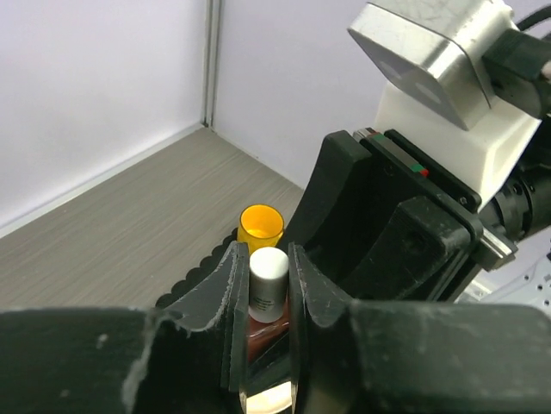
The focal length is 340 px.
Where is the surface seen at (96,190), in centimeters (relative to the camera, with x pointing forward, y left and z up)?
(75.5, 40.3, 4.2)

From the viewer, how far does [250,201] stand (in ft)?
2.704

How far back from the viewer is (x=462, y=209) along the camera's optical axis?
0.114 m

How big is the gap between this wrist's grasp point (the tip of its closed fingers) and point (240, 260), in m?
0.033

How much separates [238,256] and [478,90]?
92 millimetres

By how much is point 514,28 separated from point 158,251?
68.0 cm

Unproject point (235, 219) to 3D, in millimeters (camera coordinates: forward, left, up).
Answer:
(777, 94, -24)

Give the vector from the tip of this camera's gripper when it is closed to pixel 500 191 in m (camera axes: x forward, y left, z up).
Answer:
(0.007, -0.108, 0.026)

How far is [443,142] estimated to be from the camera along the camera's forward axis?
12.4 cm

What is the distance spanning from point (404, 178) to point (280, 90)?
0.752 metres

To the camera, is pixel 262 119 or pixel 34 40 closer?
pixel 34 40

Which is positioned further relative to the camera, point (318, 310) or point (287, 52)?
point (287, 52)

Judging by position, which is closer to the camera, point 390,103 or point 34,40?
point 390,103

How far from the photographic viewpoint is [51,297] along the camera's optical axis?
580 mm

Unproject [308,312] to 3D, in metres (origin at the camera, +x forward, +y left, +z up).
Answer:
(0.074, -0.007, -0.023)

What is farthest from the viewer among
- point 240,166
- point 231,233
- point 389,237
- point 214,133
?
point 214,133

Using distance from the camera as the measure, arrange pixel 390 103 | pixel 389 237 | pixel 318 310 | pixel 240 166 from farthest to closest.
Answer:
1. pixel 240 166
2. pixel 390 103
3. pixel 389 237
4. pixel 318 310

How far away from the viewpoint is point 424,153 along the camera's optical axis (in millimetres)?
133

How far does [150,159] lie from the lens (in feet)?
2.801

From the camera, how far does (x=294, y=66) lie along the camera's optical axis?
768 mm

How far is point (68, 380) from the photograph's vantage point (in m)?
0.030

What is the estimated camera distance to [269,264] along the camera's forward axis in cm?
12.3

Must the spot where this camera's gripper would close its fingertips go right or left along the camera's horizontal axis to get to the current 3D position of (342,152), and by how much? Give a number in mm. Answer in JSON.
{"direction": "right", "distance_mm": 30}

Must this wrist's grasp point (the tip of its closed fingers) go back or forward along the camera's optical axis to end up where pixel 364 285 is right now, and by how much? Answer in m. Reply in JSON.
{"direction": "back", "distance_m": 0.019}

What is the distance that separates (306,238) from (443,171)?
0.063 m

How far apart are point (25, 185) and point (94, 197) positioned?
12.6cm

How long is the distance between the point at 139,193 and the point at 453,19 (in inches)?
30.56
